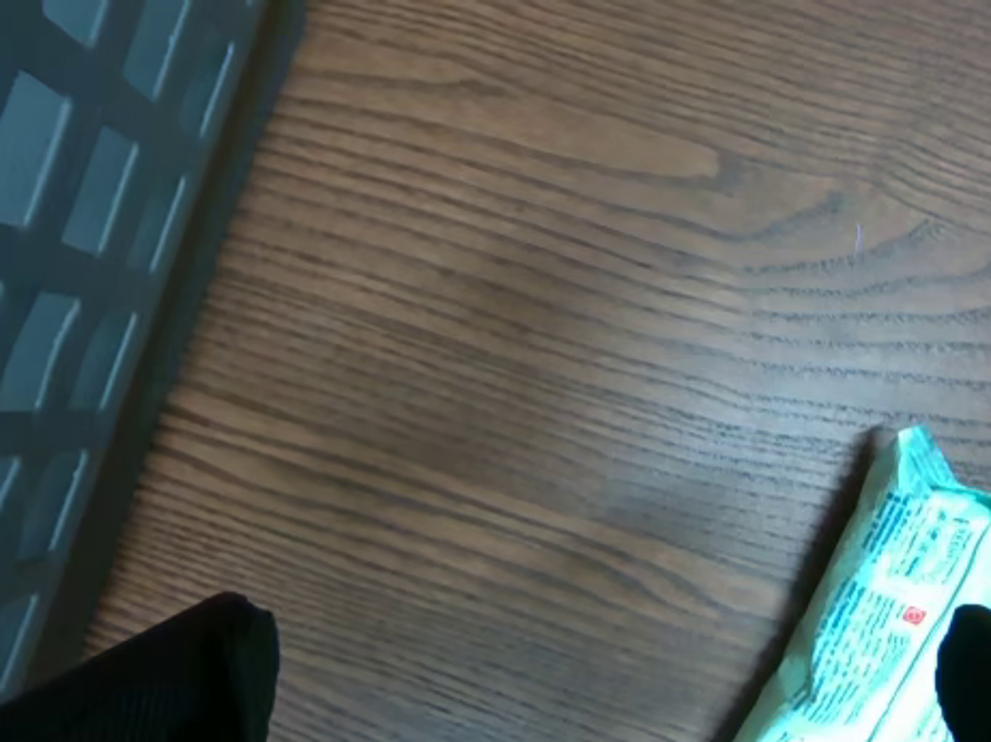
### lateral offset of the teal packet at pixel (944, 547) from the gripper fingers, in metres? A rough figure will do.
right by 0.09

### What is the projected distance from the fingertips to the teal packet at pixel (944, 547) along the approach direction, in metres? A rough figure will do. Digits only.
0.08

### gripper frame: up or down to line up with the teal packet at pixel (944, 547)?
down

